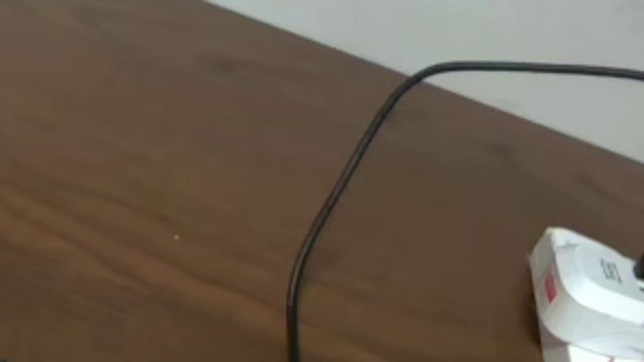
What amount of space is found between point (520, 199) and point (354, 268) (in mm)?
165

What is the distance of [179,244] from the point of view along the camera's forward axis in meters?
0.349

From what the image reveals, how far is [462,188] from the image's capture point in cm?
47.2

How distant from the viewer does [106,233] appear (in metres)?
0.341

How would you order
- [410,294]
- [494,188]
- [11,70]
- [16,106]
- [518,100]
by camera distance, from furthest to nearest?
[518,100], [494,188], [11,70], [16,106], [410,294]

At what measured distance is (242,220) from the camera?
37.9 cm

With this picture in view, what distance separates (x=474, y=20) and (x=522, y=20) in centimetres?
3.9

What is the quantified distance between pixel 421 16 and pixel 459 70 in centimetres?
5.9

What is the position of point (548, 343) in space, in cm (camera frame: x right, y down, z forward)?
(11.6, 8.3, 36.0)

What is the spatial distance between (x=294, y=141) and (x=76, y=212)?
0.158 metres

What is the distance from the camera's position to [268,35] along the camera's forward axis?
0.584 meters

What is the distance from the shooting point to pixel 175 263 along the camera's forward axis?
33.9 centimetres

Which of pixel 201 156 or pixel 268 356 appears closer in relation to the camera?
pixel 268 356

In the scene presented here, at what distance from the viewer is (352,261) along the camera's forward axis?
1.232 feet

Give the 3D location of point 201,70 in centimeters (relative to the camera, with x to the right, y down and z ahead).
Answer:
(-8.6, -8.0, 50.0)

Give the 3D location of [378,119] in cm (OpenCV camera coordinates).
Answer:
(4.1, -4.5, 51.3)

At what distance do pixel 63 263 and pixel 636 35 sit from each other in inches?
18.83

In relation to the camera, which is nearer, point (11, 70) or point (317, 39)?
point (11, 70)

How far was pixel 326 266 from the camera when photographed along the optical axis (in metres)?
0.368

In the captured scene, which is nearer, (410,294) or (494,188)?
(410,294)

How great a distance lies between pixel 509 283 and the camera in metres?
0.401

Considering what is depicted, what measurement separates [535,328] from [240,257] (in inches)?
6.39

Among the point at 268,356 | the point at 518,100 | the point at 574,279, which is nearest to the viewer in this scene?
the point at 268,356
